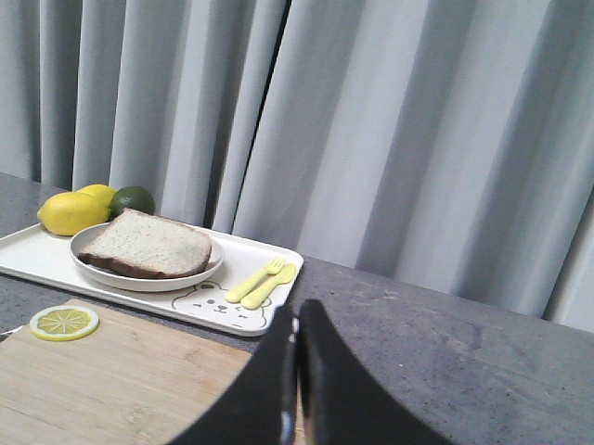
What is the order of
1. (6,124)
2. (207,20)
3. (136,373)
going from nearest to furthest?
(136,373) → (207,20) → (6,124)

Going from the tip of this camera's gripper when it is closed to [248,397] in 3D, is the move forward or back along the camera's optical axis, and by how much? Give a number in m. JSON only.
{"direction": "back", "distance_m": 0.044}

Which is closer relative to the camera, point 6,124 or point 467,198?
point 467,198

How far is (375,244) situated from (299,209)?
0.480 ft

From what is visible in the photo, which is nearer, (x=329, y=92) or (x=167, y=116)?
(x=329, y=92)

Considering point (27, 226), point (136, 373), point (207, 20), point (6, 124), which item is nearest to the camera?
point (136, 373)

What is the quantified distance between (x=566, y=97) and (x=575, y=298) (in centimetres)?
29.4

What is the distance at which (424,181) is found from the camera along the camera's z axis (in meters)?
0.745

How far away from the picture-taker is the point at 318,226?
2.609ft

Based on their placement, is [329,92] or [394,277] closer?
[329,92]

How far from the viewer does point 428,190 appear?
74.5cm

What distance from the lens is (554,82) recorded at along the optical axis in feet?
2.191

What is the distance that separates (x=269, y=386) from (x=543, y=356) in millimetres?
622

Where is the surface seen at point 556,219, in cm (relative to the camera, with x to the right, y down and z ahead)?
(37.7, 0.9, 67.5)

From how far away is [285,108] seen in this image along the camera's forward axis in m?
0.734

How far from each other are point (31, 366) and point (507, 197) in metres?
0.660

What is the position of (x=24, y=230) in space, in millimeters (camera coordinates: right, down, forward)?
(-378, 24, 629)

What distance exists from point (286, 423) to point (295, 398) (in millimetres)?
16

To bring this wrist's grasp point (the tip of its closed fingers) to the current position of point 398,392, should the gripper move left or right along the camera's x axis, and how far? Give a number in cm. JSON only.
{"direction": "right", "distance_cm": 10.0}

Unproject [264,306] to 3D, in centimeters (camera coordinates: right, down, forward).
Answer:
(-4.6, 11.8, 57.2)

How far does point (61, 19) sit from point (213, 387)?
719 mm

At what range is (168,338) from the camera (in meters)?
0.453

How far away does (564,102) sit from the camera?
0.667m

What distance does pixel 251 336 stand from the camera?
50.4cm

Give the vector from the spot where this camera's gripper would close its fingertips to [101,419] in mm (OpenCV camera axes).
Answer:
(-149, 123, 226)

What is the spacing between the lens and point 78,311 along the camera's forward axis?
1.524 ft

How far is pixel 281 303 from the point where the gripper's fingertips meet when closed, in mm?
478
